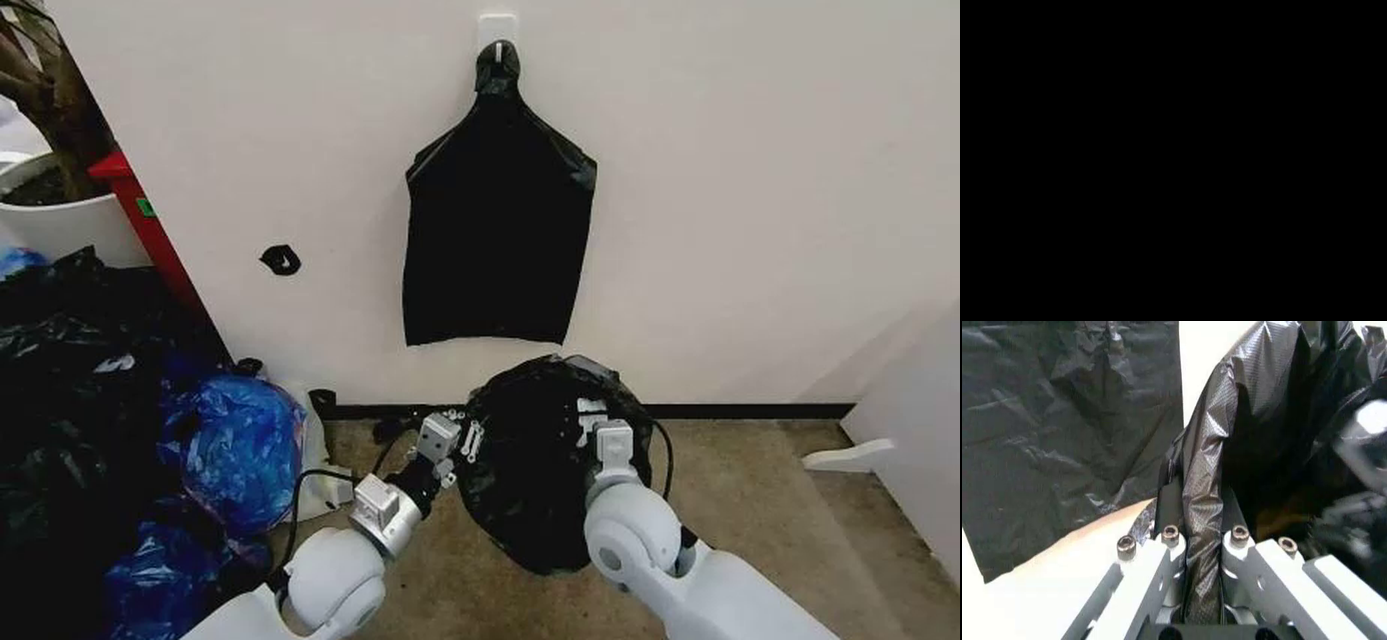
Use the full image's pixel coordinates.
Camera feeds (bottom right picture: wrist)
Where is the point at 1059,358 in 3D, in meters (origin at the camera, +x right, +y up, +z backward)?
(-0.148, 0.121, -0.277)

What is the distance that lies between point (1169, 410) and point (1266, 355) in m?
0.276

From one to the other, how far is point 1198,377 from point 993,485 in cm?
35.7

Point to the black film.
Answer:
[1204,493]

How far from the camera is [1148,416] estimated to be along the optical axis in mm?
358

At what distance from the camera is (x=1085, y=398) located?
303 millimetres

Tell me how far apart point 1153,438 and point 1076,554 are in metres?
0.198

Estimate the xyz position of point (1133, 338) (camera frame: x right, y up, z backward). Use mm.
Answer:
(-59, 157, -311)

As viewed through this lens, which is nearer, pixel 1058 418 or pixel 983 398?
pixel 983 398

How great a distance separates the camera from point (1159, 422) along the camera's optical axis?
0.371 meters

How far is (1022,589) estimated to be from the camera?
0.330m

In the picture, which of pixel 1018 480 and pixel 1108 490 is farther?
pixel 1108 490

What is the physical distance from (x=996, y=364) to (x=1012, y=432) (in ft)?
0.185

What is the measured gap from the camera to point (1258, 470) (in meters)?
0.156

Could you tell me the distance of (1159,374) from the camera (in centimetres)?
34.7

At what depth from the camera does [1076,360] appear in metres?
0.285

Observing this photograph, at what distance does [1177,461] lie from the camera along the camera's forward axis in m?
0.127

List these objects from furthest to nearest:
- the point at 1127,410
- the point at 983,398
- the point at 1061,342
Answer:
the point at 1127,410
the point at 1061,342
the point at 983,398
